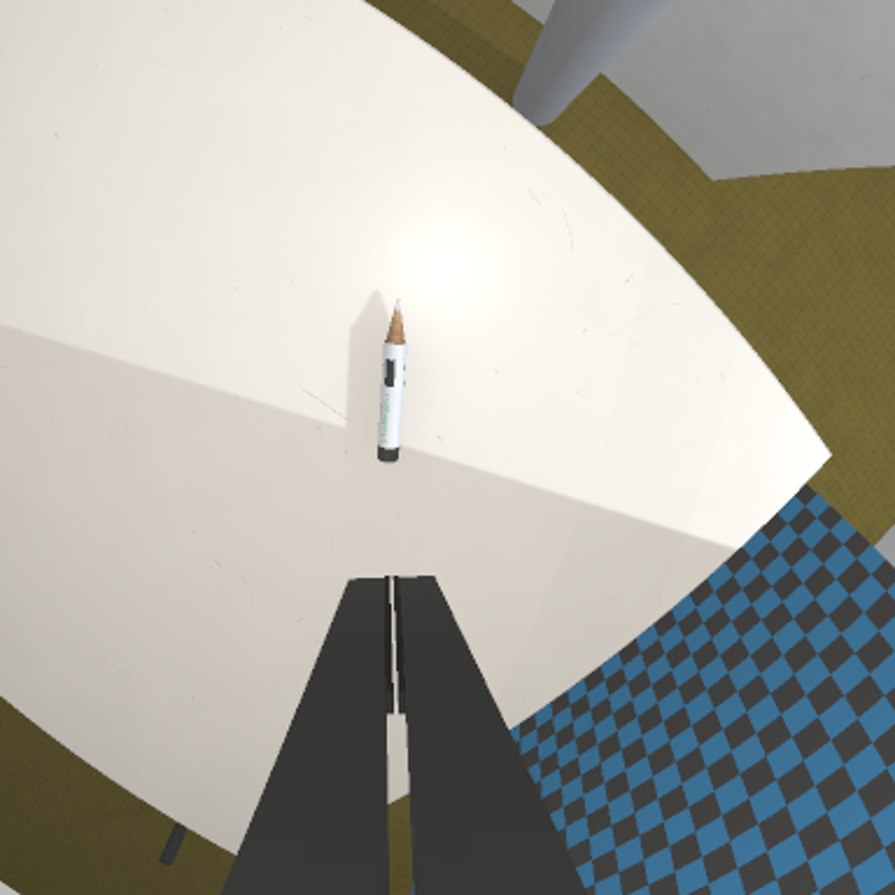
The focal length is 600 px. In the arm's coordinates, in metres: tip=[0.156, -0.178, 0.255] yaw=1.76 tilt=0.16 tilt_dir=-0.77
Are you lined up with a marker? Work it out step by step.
Marker: at (392, 390)
Going straight down, the gripper lands at: (437, 338)
Error right in the picture ≈ -0.027 m
Error up in the picture ≈ -0.027 m
Picture right, in the arm's axes = (cos(yaw), sin(yaw)) = (cos(1.76), sin(1.76)) = (-0.188, 0.982)
Picture up, in the arm's axes = (-sin(yaw), cos(yaw)) = (-0.982, -0.188)
Move = error right * picture right + error up * picture up = -0.027 * (-0.188, 0.982) + (-0.027) * (-0.982, -0.188) = (0.032, -0.021) m
New position = tip + move = (0.156, -0.178) + (0.032, -0.021) = (0.188, -0.199) m
Length of the move = sqrt(0.032^2 + (-0.021)^2) = 0.038 m
Lined up (within 0.02 m)? 0.038 >= 0.02, so no
